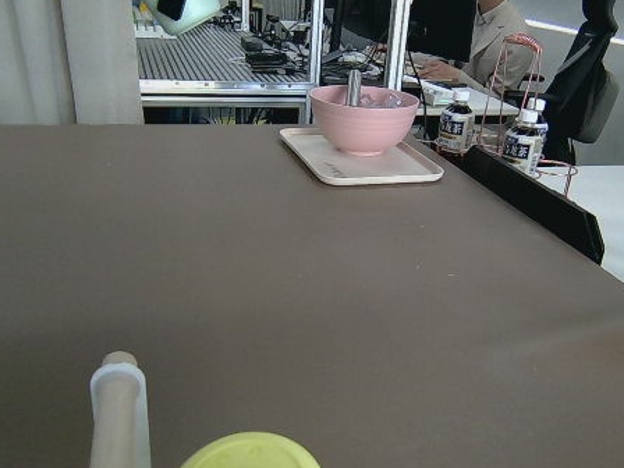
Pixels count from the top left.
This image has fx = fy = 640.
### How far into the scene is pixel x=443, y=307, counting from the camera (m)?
0.667m

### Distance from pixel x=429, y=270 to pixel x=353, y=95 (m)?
0.511m

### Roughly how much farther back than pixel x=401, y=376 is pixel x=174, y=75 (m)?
1.308m

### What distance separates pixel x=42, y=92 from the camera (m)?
1.664m

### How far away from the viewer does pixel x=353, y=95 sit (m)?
1.162m

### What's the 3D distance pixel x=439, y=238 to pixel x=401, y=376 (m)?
0.321m

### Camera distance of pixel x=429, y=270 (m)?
0.746m

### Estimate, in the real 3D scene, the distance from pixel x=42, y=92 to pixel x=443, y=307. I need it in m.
1.347m

